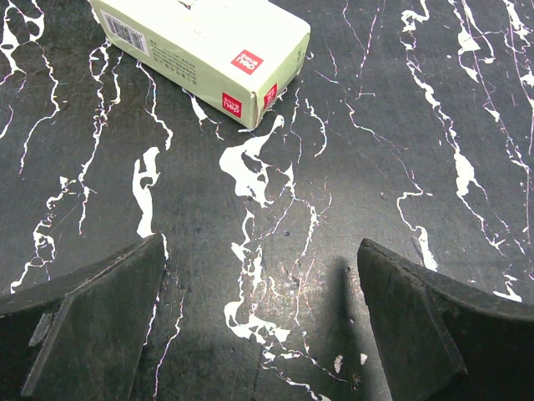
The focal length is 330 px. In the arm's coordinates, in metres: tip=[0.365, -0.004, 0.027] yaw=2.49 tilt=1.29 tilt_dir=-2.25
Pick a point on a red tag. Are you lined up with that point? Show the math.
Red tag: at (245, 62)
Where the gripper would land if it went straight down: (255, 252)
Error right in the image ≈ -0.008 m
Error up in the image ≈ 0.087 m
Image right, in the arm's axes = (cos(yaw), sin(yaw)) = (cos(2.49), sin(2.49)) = (-0.795, 0.606)
Image up, in the arm's axes = (-sin(yaw), cos(yaw)) = (-0.606, -0.795)
Move = error right × image right + error up × image up = -0.008 × (-0.795, 0.606) + 0.087 × (-0.606, -0.795) = (-0.046, -0.074) m
Target = tip + move = (0.365, -0.004) + (-0.046, -0.074) = (0.319, -0.078) m
Distance to move = √((-0.046)² + (-0.074)²) = 0.087 m
Lined up (within 0.02 m)? 0.087 ≥ 0.02, so no
